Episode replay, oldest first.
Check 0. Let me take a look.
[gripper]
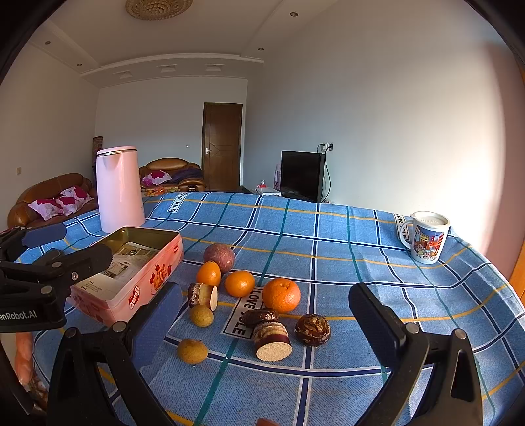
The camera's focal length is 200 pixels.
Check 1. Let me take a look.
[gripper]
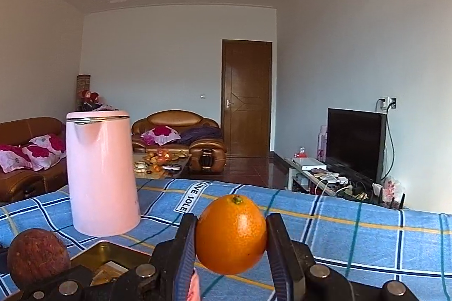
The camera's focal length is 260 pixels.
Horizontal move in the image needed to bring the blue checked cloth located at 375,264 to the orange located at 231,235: left.
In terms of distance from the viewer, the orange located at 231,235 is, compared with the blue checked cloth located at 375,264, closer.
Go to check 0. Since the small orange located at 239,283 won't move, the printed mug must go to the left in the image to meet it.
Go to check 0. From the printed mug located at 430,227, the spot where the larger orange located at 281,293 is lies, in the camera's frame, 0.313 m left, 0.076 m down and 0.080 m back.
